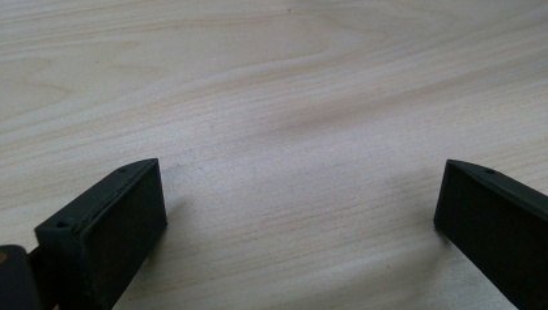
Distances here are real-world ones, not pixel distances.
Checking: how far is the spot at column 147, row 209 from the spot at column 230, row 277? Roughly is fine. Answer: 3 cm
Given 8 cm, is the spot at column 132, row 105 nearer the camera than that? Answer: no
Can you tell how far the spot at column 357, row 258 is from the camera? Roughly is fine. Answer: 9 cm
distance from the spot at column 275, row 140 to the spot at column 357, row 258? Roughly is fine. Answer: 5 cm
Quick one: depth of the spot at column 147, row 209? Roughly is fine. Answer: 8 cm
